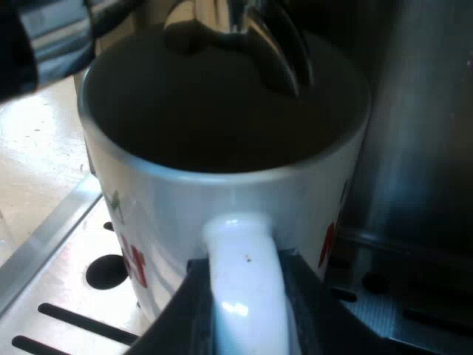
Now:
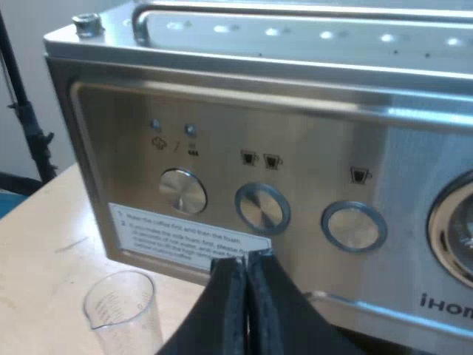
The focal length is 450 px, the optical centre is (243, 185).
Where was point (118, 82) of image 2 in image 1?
out of view
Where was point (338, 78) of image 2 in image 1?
out of view
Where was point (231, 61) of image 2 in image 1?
out of view
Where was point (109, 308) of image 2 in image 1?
out of view
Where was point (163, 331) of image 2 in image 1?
[19, 208]
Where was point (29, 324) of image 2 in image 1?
out of view
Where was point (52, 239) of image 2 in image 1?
out of view
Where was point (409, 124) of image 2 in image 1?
out of view
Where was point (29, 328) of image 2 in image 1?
out of view
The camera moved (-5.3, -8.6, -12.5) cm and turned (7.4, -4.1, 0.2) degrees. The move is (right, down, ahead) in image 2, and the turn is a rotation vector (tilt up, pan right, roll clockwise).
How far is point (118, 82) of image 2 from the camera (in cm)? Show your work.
In image 1: out of view, so can't triangulate
Depth ≈ 14.6 cm
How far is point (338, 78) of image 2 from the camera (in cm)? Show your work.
In image 1: out of view, so can't triangulate
Depth ≈ 11.9 cm
